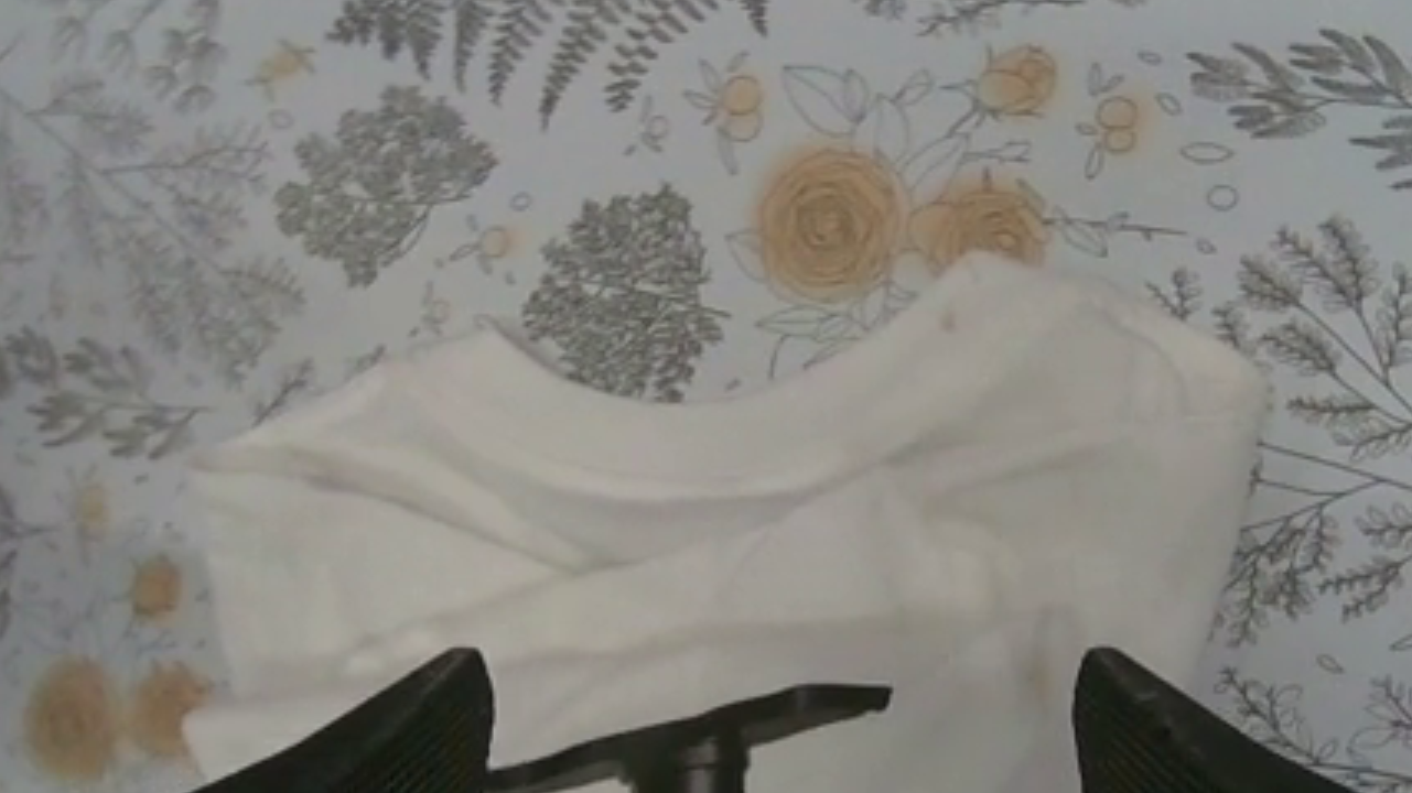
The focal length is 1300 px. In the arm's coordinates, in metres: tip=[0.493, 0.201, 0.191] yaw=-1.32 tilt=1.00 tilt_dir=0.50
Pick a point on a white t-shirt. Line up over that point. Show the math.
White t-shirt: at (1000, 487)
Where the gripper would land: (1028, 647)
Gap right in the image ≈ -0.009 m
Gap up in the image ≈ 0.038 m
Image right, in the arm's axes = (cos(yaw), sin(yaw)) = (cos(-1.32), sin(-1.32)) = (0.248, -0.969)
Image up, in the arm's axes = (-sin(yaw), cos(yaw)) = (0.969, 0.248)
Move = gap right · image right + gap up · image up = -0.009 · (0.248, -0.969) + 0.038 · (0.969, 0.248) = (0.035, 0.018) m
Goal = tip + move = (0.493, 0.201) + (0.035, 0.018) = (0.528, 0.219) m
Distance to move = √(0.035² + 0.018²) = 0.039 m
Lined up before moving (within 0.02 m)? 0.039 ≥ 0.02, so no
